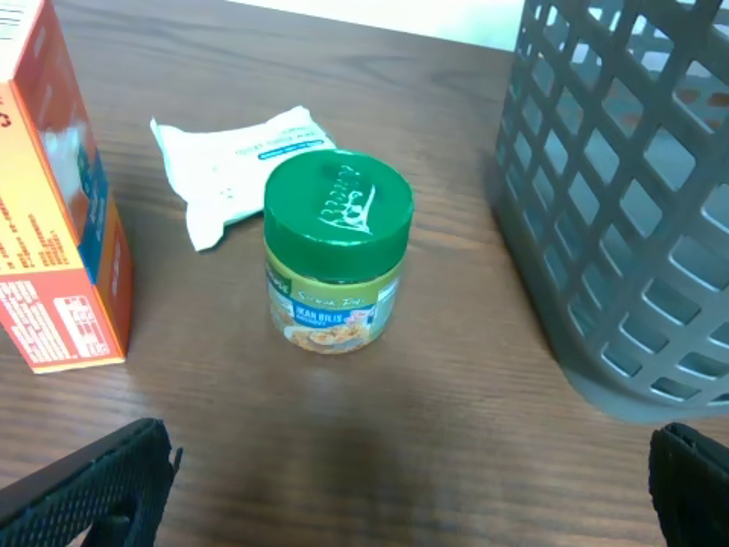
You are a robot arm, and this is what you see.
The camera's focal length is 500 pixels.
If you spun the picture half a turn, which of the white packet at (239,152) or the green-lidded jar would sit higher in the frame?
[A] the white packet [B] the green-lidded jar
B

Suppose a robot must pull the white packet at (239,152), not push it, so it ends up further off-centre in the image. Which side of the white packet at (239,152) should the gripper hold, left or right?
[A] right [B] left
B

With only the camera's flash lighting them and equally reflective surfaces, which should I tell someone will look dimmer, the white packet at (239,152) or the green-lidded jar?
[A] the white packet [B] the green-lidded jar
A

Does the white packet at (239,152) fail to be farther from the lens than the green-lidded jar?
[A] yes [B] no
B

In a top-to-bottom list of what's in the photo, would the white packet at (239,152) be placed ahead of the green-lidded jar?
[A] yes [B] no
A

